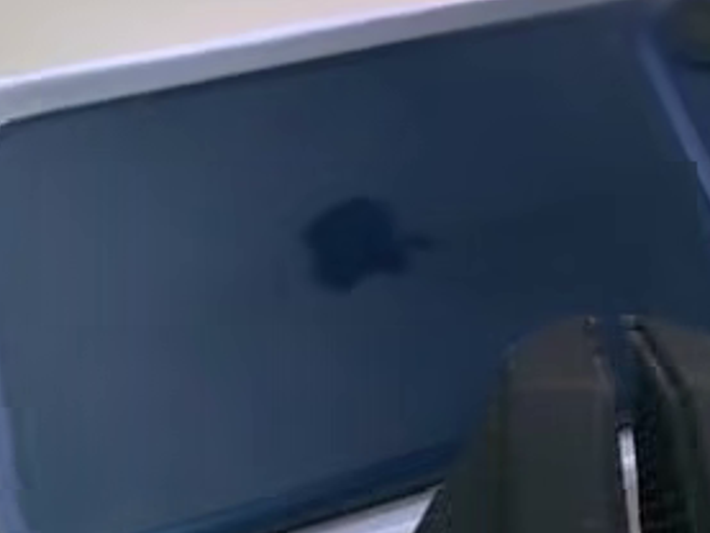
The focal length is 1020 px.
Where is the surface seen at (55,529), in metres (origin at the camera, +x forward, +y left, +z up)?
(0.126, 0.035, -0.031)

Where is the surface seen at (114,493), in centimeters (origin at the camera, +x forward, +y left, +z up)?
(12.7, 2.8, -2.7)

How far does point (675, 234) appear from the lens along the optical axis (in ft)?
0.495

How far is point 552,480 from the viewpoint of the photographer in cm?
6.7

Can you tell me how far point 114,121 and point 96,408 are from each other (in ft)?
0.155

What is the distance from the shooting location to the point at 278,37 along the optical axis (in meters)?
0.168

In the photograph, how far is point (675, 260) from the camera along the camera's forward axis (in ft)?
0.488

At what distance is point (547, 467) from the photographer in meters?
0.068

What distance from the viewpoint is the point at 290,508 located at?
0.125 metres

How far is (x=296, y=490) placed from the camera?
12.5cm

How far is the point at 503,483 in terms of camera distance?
6.8 centimetres

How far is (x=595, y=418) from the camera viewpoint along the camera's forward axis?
2.89 inches

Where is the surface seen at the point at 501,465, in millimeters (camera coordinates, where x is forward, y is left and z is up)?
(70, -10, -14)
